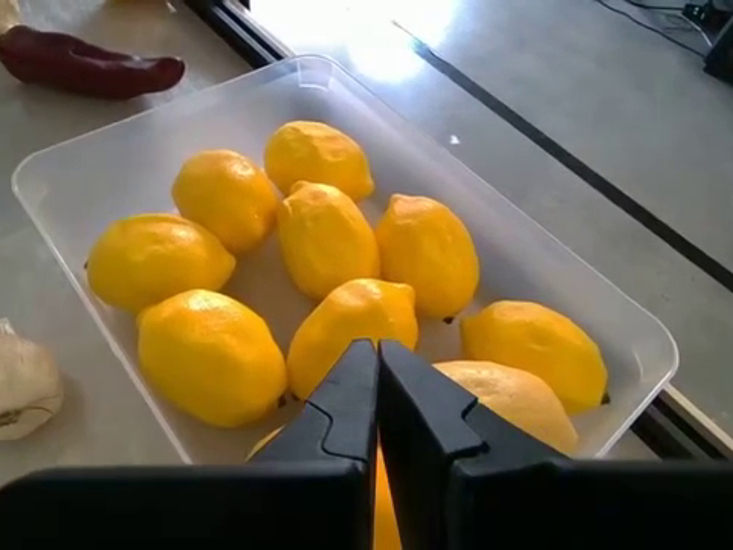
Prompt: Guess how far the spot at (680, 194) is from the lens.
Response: Depth: 1745 mm.

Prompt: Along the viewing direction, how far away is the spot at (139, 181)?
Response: The camera is 275 mm from the spot at (139, 181).

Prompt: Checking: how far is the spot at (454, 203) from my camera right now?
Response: Somewhere near 275 mm.

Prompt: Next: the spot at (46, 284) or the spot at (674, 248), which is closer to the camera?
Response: The spot at (46, 284), by the look of it.

